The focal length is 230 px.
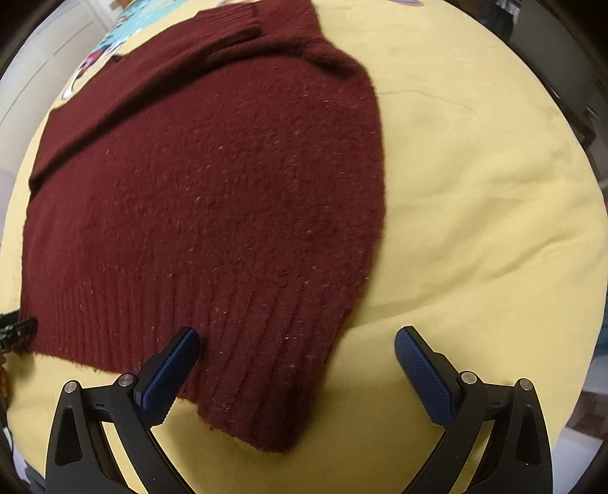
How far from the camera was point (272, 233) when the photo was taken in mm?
113

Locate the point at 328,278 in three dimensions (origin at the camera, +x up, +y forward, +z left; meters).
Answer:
(-0.009, 0.107, -0.013)

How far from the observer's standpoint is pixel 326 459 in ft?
0.306

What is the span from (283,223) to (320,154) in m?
0.045

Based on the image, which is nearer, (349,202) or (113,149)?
(349,202)

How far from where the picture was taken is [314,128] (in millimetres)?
123

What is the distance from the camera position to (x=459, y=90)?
12.5 cm

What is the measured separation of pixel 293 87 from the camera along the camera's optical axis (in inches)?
5.14

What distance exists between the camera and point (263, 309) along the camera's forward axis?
107 millimetres

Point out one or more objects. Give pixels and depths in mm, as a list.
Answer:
- yellow bedspread (475, 190): 113 mm
- sweater (212, 197): 121 mm

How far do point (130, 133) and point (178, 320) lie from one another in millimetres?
168

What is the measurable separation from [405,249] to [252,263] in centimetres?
7.9

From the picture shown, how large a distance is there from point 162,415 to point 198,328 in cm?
5.4

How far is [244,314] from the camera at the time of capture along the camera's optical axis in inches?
4.22

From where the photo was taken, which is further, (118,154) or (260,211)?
(118,154)

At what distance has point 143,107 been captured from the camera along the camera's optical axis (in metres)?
0.149

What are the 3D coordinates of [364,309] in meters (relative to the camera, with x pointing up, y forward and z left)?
(-0.025, 0.112, -0.032)
